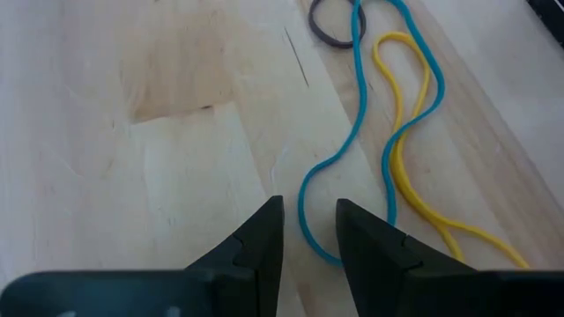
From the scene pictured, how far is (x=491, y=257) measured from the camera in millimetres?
115

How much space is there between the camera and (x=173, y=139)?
0.114 metres

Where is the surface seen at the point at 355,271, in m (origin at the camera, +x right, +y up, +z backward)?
(0.021, -0.033, -0.085)

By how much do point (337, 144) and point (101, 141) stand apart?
0.095m

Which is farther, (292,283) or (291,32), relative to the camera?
(291,32)

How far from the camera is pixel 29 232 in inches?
3.83

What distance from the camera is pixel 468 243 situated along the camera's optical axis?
11.6 cm

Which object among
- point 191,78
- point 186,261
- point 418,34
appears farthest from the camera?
point 418,34

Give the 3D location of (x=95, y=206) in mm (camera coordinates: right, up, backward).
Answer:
(-69, -16, -103)

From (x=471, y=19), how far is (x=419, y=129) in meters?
0.082

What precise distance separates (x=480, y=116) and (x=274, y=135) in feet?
0.331

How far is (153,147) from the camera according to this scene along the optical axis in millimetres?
112

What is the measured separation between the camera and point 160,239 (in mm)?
102

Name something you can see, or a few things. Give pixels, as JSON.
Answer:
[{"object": "yellow rubber band", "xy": [401, 177]}, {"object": "teal rubber band", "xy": [347, 140]}, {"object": "small dark brown band", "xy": [330, 21]}]

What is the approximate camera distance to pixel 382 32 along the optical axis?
14.6 centimetres

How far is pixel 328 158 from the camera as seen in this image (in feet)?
0.394

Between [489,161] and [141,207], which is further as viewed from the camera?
[489,161]
